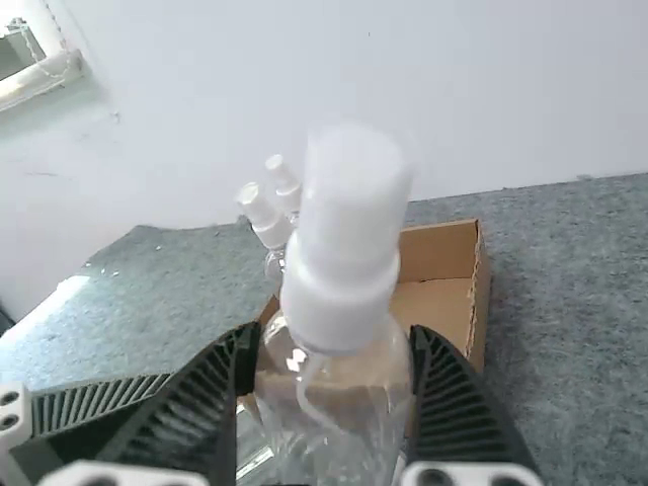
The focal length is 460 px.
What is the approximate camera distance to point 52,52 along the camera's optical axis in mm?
587

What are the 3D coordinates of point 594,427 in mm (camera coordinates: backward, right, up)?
(-240, 137, -97)

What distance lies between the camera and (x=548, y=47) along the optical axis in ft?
1.277

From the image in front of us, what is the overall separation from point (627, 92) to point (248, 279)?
0.401 meters

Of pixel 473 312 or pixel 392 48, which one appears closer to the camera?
pixel 473 312

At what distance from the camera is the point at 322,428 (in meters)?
0.105

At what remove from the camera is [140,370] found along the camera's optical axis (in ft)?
1.424

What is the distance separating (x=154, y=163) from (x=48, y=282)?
1.796ft

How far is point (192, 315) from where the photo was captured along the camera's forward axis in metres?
0.486

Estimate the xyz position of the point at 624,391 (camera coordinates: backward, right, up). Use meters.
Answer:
(-0.251, 0.159, -0.081)

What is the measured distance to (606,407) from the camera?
0.810 ft

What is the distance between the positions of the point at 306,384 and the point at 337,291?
26 millimetres

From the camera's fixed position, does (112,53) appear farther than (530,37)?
Yes

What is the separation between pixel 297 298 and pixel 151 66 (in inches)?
22.12

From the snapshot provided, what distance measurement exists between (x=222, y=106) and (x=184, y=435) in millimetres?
527

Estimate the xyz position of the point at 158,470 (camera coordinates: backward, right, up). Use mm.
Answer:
(-71, -27, -35)

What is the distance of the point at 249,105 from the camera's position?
1.768ft

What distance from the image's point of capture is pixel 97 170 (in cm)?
71.2

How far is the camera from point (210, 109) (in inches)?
22.24

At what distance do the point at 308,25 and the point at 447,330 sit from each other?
32.6 cm

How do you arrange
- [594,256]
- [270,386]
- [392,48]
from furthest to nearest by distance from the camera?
[392,48]
[594,256]
[270,386]

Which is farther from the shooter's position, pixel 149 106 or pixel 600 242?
pixel 149 106

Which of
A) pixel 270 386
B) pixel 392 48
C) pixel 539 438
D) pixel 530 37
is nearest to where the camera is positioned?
pixel 270 386
